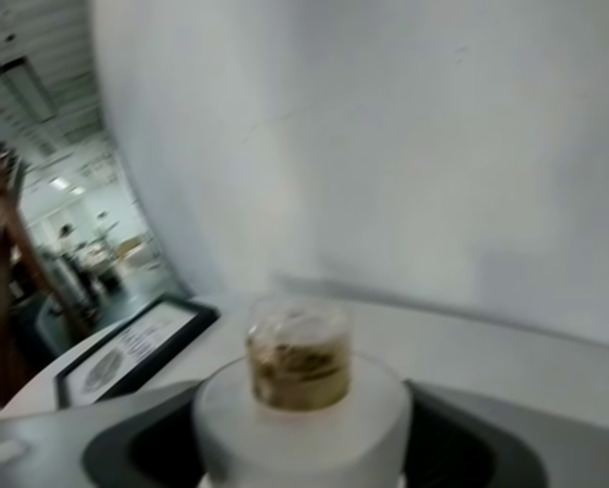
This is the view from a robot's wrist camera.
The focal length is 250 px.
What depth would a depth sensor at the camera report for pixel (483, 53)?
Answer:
0.101m
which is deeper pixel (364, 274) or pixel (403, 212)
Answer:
Pixel (364, 274)
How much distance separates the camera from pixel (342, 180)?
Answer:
0.237m
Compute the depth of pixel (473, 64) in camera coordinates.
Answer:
0.109m
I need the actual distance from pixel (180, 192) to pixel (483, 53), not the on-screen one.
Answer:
0.939m
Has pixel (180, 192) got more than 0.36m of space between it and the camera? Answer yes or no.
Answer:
Yes
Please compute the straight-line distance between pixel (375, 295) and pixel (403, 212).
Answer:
0.115m
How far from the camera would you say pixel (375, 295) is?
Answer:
0.275m
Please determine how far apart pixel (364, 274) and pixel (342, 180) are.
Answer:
0.107m
